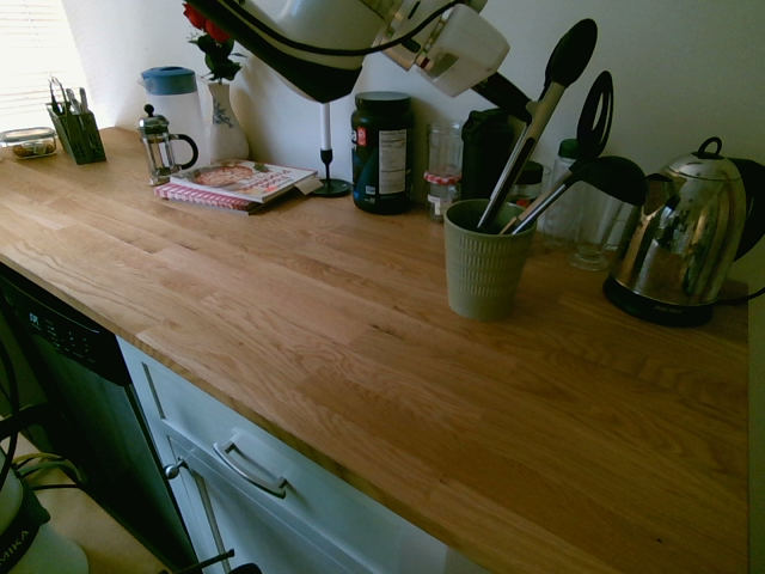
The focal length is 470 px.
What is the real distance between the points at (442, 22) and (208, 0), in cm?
24.2
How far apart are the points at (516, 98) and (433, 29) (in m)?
0.153
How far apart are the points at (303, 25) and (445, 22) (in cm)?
15.2
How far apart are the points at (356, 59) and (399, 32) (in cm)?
8.5
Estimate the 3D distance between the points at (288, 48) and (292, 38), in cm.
1.0
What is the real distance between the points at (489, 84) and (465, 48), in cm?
9.3
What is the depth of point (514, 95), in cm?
59.2
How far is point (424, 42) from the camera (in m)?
0.506
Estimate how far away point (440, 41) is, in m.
0.500
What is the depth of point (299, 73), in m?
0.475
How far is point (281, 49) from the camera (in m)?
0.456
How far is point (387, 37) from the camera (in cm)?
55.2
